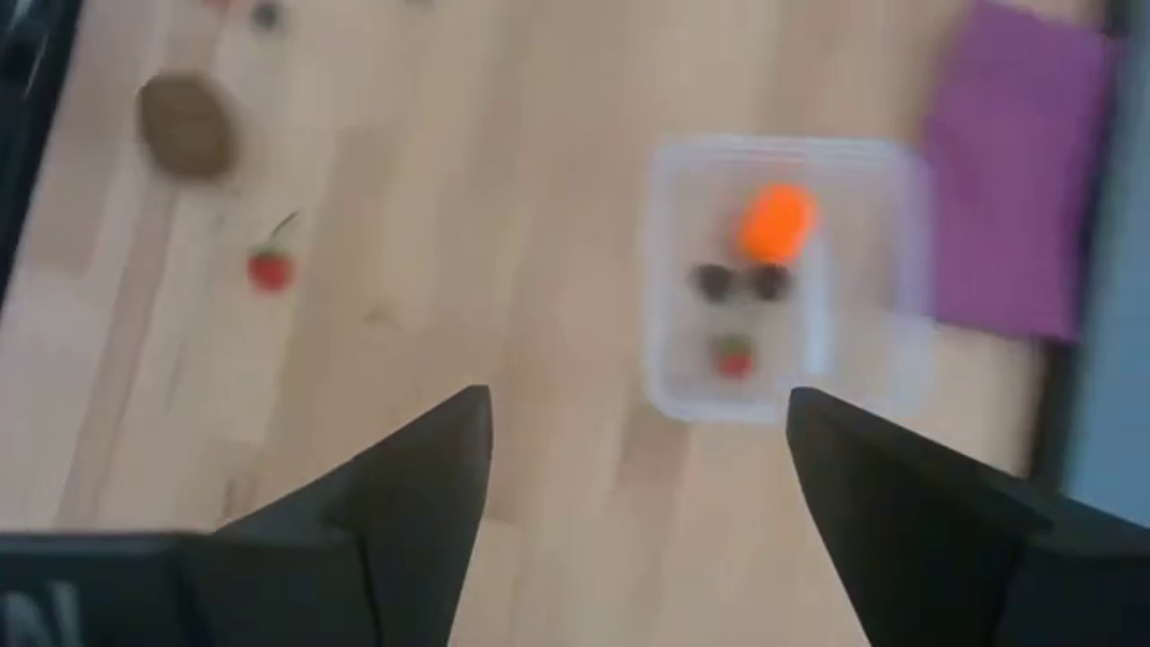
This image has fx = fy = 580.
Operator: Where would you grab the orange ball, its left or right side, to pull it in toward the middle of the image?
Robot: Left
Operator: Suppose a fan blew on the container @ (840, 338) from the side that faces away from the centre of the picture. Which way would it get pushed, right or left?
Robot: Left
Operator: Reading the image line by line, starting at the top like a page of text, which of the small red green-topped fruit @ (732, 349) or the orange ball comes later?
Robot: The small red green-topped fruit
